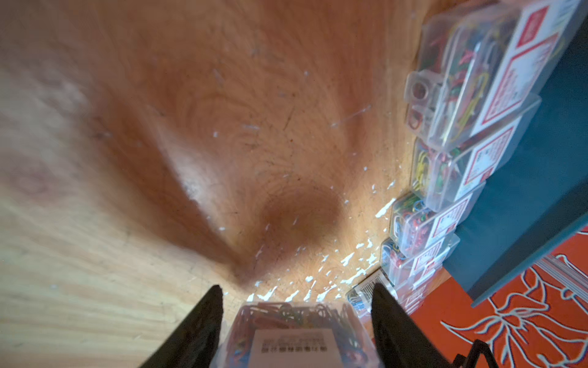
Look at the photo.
Operator: Please find the distance between the storage box at (488, 42) and the gripper's fingertips.
Robot: 0.117 metres
